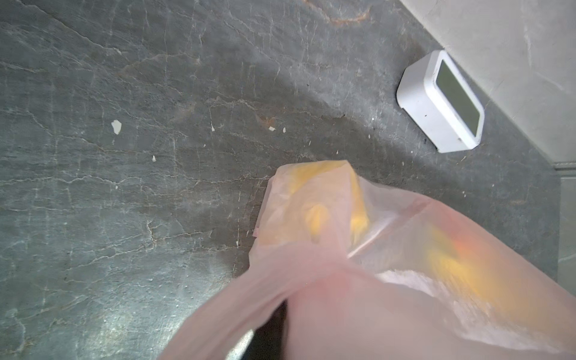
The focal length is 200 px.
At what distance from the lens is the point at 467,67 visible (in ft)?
1.29

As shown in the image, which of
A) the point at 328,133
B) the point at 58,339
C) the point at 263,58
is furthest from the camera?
the point at 328,133

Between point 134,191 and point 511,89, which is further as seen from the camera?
point 511,89

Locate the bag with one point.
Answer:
(405, 280)

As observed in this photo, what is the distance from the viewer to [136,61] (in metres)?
0.17

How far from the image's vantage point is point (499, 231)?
15.98 inches

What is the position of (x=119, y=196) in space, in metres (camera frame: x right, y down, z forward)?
(-0.132, 0.019, 0.158)

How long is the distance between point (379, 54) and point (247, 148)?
23.5cm

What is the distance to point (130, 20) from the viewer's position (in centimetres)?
16.7

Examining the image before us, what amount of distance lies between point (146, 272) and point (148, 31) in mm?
188

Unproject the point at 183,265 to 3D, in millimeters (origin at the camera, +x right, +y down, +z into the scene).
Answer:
(-90, 76, 173)

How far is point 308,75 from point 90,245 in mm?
246

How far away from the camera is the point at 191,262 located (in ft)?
0.58

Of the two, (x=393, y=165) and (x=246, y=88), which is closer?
(x=246, y=88)

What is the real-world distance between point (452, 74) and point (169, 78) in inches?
13.74

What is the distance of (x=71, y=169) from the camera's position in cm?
14.7

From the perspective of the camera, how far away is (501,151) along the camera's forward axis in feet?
1.41

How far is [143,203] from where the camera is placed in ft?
0.54
